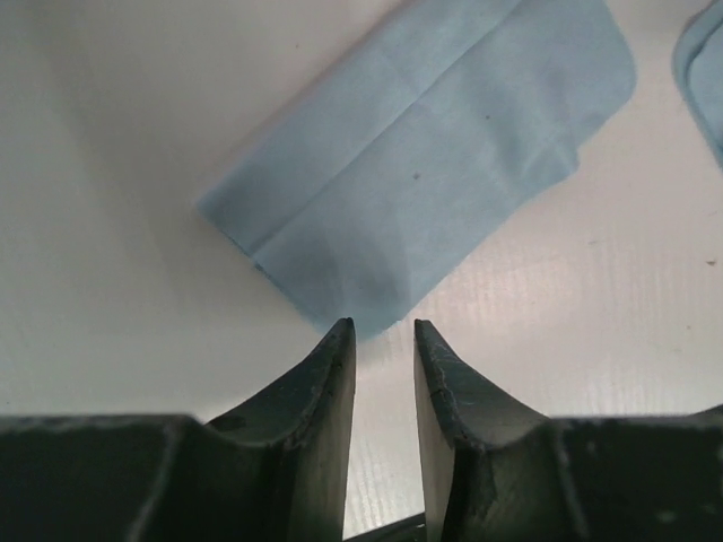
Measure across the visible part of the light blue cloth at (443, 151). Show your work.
Actual span ≈ 7.0 cm
Edges: (352, 53), (505, 218)
Apparent span = √((505 - 352)² + (218 - 53)²) = 225 px
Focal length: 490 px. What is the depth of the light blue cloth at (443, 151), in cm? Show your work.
Depth = focal length · actual span / apparent span = 490 · 7.0 / 225 = 15.2 cm
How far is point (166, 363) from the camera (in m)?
0.147
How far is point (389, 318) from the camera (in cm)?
16.1
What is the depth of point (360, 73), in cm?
13.8
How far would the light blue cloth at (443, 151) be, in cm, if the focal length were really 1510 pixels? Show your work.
Depth = focal length · actual span / apparent span = 1510 · 7.0 / 225 = 47.0 cm
